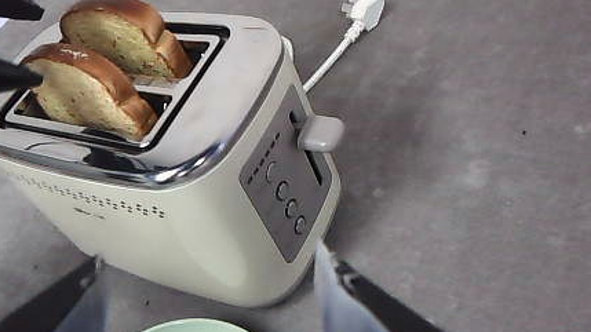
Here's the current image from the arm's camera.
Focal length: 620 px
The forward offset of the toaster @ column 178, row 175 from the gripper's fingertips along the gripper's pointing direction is 9.1 inches.
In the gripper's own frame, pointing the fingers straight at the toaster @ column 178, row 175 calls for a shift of 0.9 inches left and 2.9 inches down.
